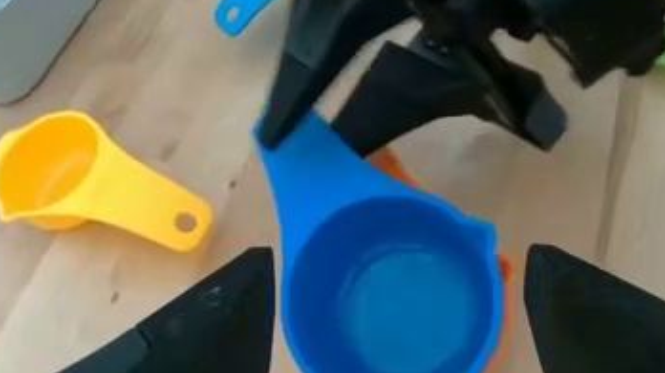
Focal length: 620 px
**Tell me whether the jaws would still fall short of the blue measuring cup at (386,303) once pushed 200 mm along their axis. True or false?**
false

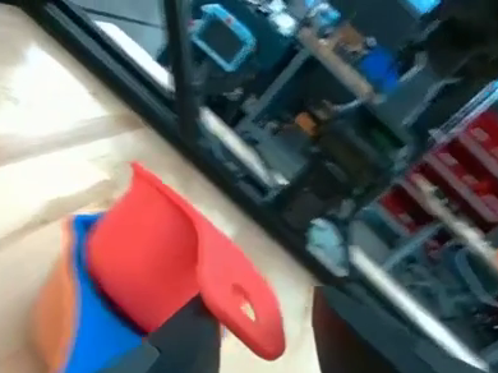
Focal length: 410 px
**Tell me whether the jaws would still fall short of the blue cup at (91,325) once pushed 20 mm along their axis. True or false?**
true

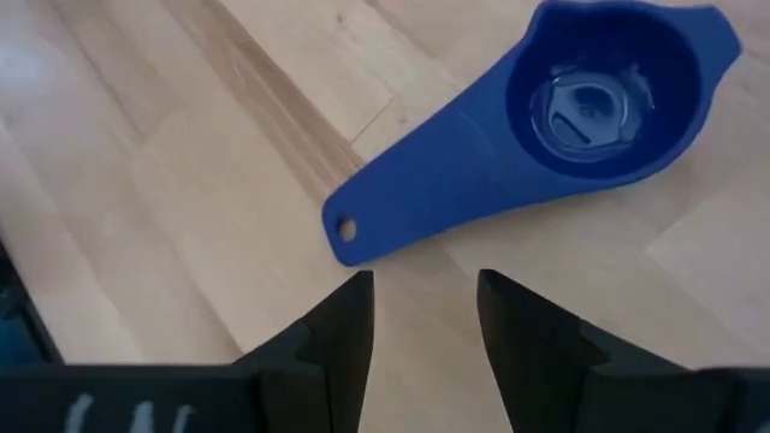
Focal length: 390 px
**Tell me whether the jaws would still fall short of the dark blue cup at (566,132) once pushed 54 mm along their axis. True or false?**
false

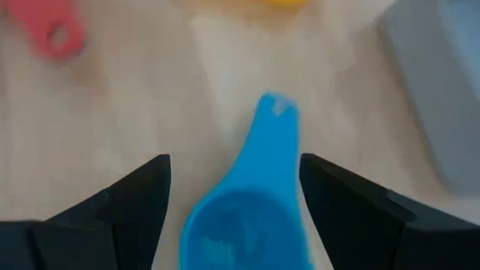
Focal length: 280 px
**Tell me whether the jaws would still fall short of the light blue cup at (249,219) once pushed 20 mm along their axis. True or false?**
true

